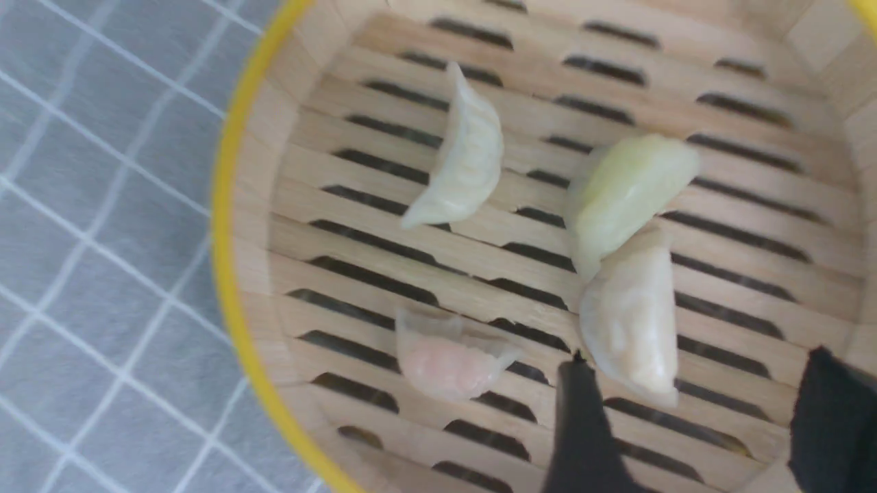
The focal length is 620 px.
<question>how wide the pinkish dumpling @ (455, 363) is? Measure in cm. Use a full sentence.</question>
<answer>Measured across, the pinkish dumpling @ (455, 363) comes to 3.7cm.</answer>
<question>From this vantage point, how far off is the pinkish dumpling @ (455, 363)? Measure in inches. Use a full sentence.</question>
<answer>The estimated depth of the pinkish dumpling @ (455, 363) from the camera is 8.1in.</answer>
